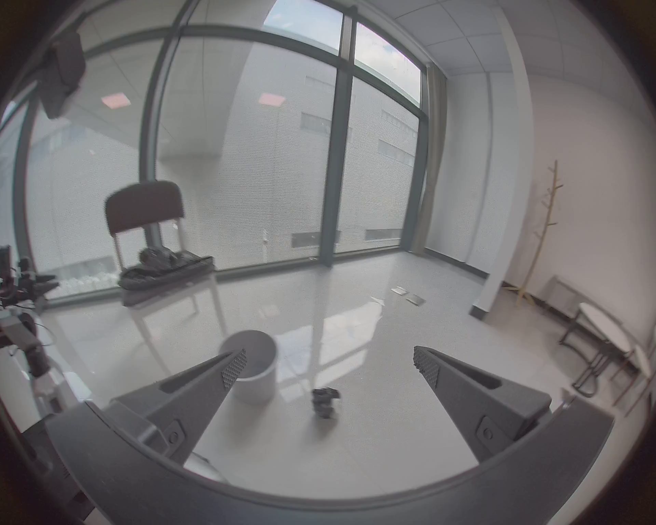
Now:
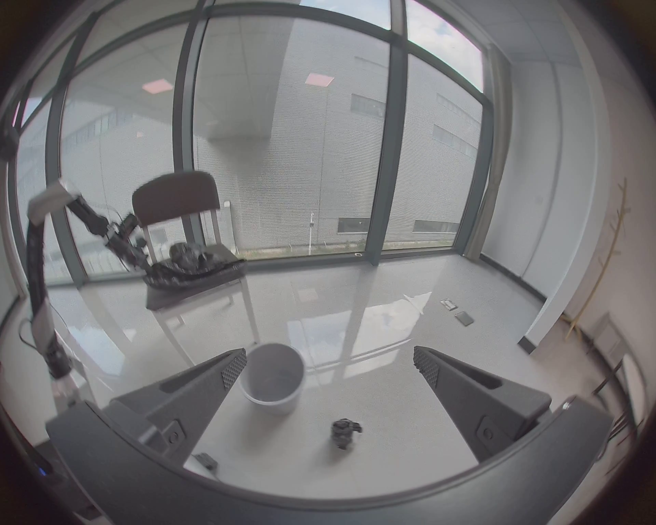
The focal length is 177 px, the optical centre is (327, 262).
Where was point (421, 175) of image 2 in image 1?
[364, 184]
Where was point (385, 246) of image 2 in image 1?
[337, 249]
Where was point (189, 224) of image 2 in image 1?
[151, 237]
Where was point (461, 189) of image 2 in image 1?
[401, 194]
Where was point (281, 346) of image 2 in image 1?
[256, 332]
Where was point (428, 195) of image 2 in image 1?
[372, 201]
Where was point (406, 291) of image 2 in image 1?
[361, 285]
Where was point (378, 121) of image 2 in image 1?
[323, 138]
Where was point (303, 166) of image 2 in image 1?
[258, 180]
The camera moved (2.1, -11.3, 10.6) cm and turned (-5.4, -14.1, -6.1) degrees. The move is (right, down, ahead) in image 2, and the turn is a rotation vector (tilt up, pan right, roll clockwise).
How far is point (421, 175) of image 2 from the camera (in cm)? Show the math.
Match in image 1: (364, 184)
Lens distortion: too large to triangulate
Estimated depth ~ 148.2 cm
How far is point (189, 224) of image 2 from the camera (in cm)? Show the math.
Match in image 1: (151, 237)
Lens distortion: too large to triangulate
Estimated depth ~ 97.8 cm
